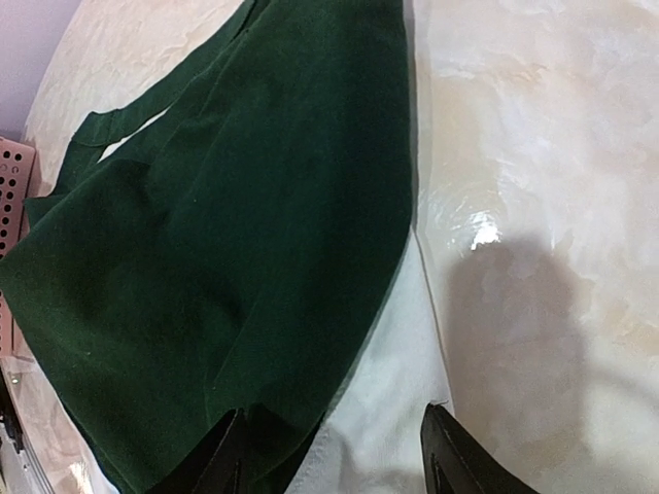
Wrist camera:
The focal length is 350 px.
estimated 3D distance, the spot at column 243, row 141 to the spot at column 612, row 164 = 0.13 m
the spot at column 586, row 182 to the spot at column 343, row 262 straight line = 0.08 m
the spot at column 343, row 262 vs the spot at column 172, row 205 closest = The spot at column 343, row 262
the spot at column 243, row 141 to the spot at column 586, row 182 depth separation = 0.04 m
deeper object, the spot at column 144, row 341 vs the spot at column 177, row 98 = The spot at column 177, row 98
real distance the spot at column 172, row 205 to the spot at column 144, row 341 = 0.06 m
